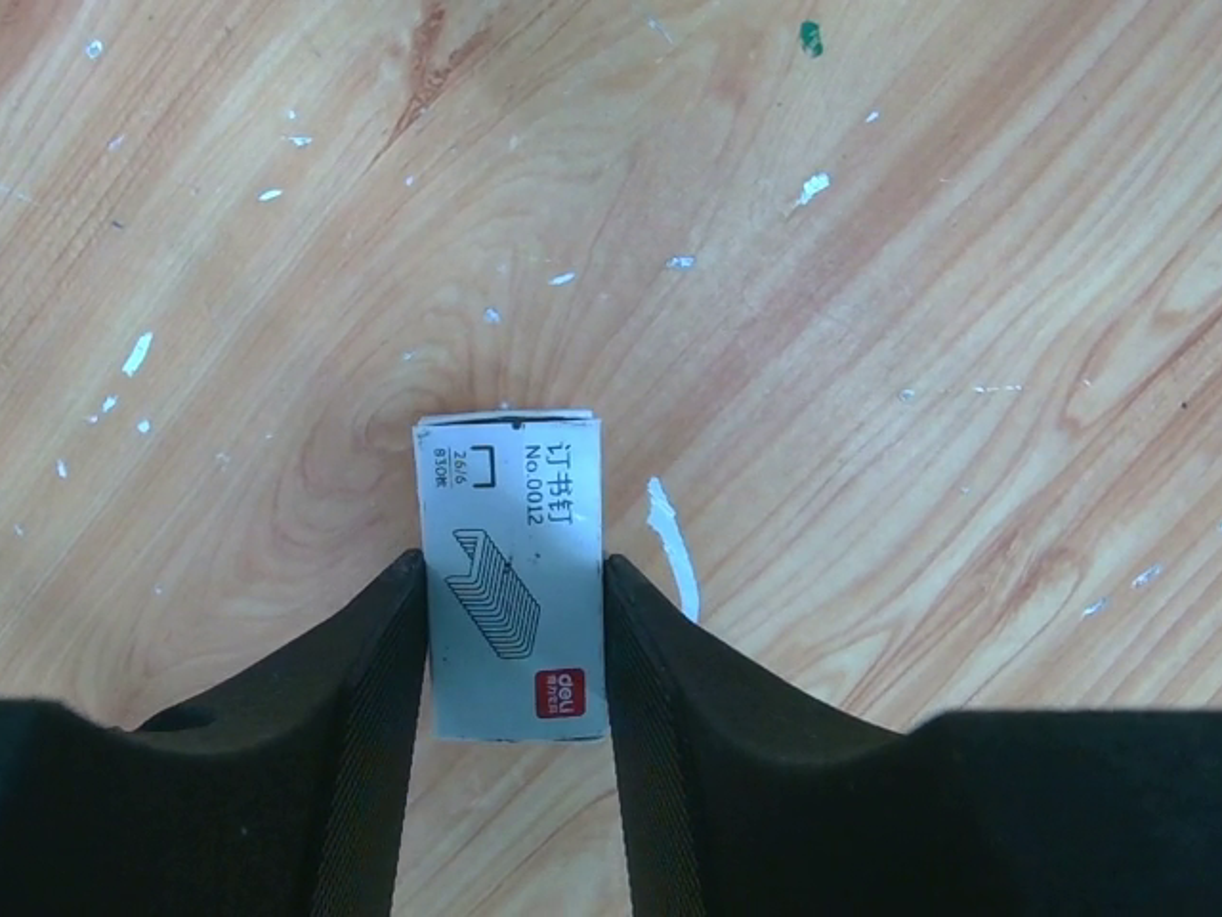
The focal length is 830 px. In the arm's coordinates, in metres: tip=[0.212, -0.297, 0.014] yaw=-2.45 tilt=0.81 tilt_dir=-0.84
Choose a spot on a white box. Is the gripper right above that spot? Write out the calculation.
White box: at (510, 463)
Spot straight below the gripper: (512, 569)
Error right in the image ≈ 0.000 m
Error up in the image ≈ 0.021 m
Image right, in the arm's axes = (cos(yaw), sin(yaw)) = (cos(-2.45), sin(-2.45)) = (-0.770, -0.638)
Image up, in the arm's axes = (-sin(yaw), cos(yaw)) = (0.638, -0.770)
Move = error right × image right + error up × image up = 0.000 × (-0.770, -0.638) + 0.021 × (0.638, -0.770) = (0.013, -0.016) m
Target = tip + move = (0.212, -0.297) + (0.013, -0.016) = (0.225, -0.313) m
Distance to move = √(0.013² + (-0.016)²) = 0.021 m
Lined up (within 0.02 m)? 0.021 ≥ 0.02, so no
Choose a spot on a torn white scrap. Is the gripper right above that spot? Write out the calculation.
Torn white scrap: at (661, 514)
Spot straight below the gripper: (512, 569)
Error right in the image ≈ 0.027 m
Error up in the image ≈ 0.010 m
Image right, in the arm's axes = (cos(yaw), sin(yaw)) = (cos(-2.45), sin(-2.45)) = (-0.770, -0.638)
Image up, in the arm's axes = (-sin(yaw), cos(yaw)) = (0.638, -0.770)
Move = error right × image right + error up × image up = 0.027 × (-0.770, -0.638) + 0.010 × (0.638, -0.770) = (-0.014, -0.025) m
Target = tip + move = (0.212, -0.297) + (-0.014, -0.025) = (0.198, -0.322) m
Distance to move = √((-0.014)² + (-0.025)²) = 0.029 m
Lined up (within 0.02 m)? 0.029 ≥ 0.02, so no
